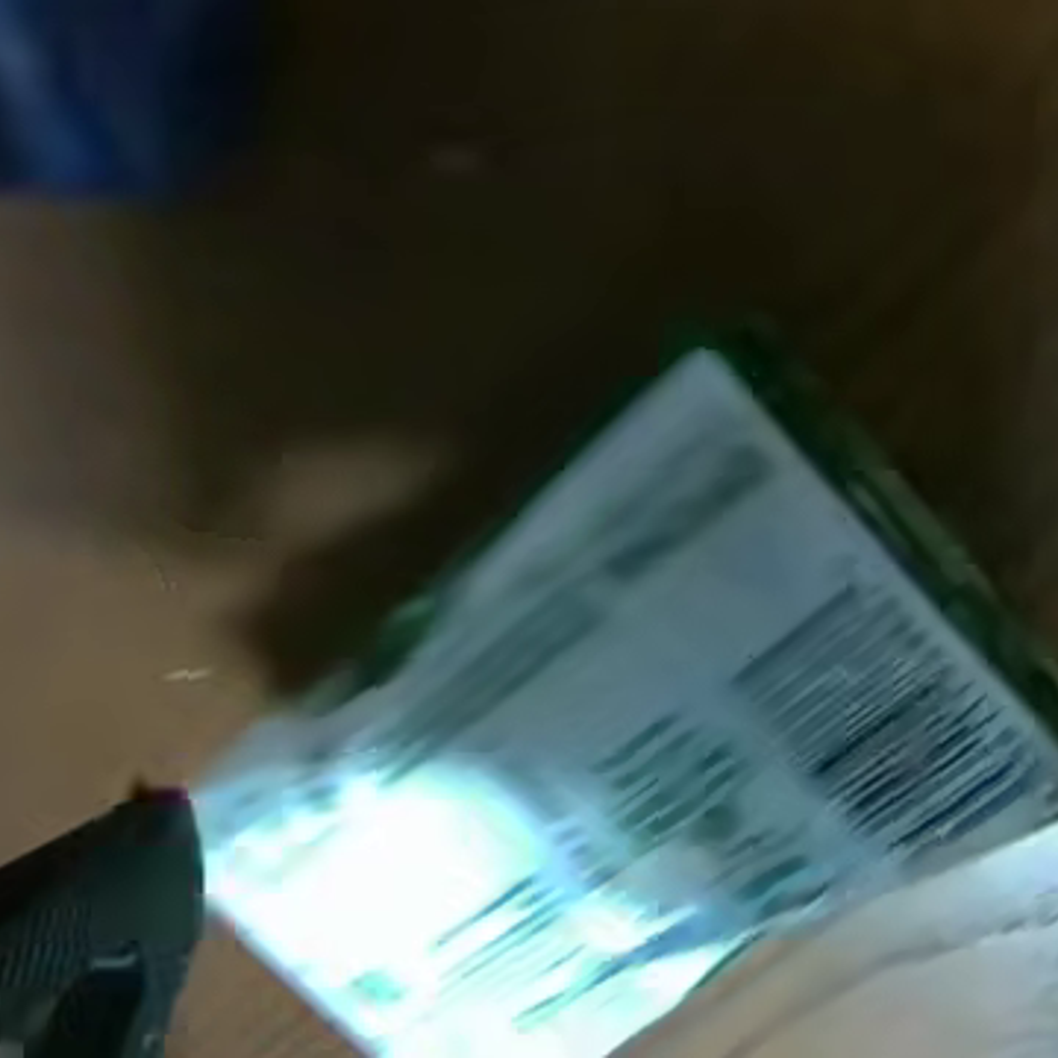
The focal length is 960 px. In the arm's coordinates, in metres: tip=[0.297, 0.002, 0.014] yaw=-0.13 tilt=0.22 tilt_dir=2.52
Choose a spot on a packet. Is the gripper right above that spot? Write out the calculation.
Packet: pixel (689, 706)
Spot straight below the gripper: (647, 875)
Offset right in the picture ~ 0.004 m
Offset up in the picture ~ 0.021 m
Picture right, in the arm's axes = (cos(yaw), sin(yaw)) = (cos(-0.13), sin(-0.13)) = (0.992, -0.130)
Picture up, in the arm's axes = (-sin(yaw), cos(yaw)) = (0.130, 0.992)
Move = offset right * picture right + offset up * picture up = 0.004 * (0.992, -0.130) + 0.021 * (0.130, 0.992) = (0.007, 0.020) m
New position = tip + move = (0.297, 0.002) + (0.007, 0.020) = (0.304, 0.022) m
Distance to move = sqrt(0.007**2 + 0.020**2) = 0.021 m
Lined up (within 0.02 m)? 0.021 >= 0.02, so no
